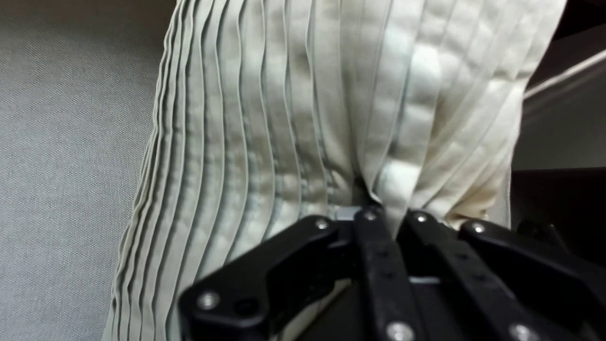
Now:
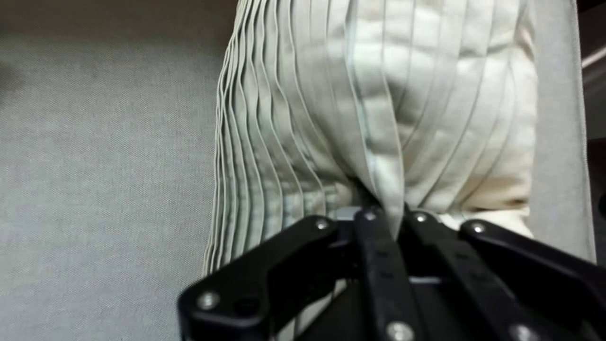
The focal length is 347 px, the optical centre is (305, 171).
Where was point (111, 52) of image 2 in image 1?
[10, 39]
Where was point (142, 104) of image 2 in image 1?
[44, 104]
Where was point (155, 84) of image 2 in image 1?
[64, 82]
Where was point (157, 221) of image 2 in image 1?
[50, 242]
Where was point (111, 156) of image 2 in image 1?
out of view
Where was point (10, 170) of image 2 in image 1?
out of view
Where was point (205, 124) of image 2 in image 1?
[122, 133]
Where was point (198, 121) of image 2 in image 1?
[114, 129]
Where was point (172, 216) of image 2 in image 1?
[70, 236]
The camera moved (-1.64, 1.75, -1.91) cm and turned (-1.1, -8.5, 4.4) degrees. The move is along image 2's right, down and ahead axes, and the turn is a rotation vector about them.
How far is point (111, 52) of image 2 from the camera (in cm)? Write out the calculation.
Same point in image 1: (10, 39)
Lens distortion: small
With the camera's turn undone = (10, 39) rotated by (1.1, 8.5, -4.4) degrees = (80, 65)
Disparity in x = 80 - 111 = -31 px
Pixels from centre = 80 - 305 = -225 px
Depth = (focal length * move right - pixels from centre * move ahead) / disparity = (347 * (-1.64) - (-225) * (-1.91)) / (-31) = (-569.08 - 429.75) / (-31) = -998.83 / (-31) = 32.2 cm
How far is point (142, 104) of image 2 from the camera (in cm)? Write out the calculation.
Same point in image 1: (44, 104)
Lens distortion: small
With the camera's turn undone = (44, 104) rotated by (1.1, 8.5, -4.4) degrees = (112, 120)
Disparity in x = 112 - 142 = -30 px
Pixels from centre = 112 - 305 = -193 px
Depth = (focal length * move right - pixels from centre * move ahead) / disparity = (347 * (-1.64) - (-193) * (-1.91)) / (-30) = (-569.08 - 368.63) / (-30) = -937.71 / (-30) = 31.3 cm
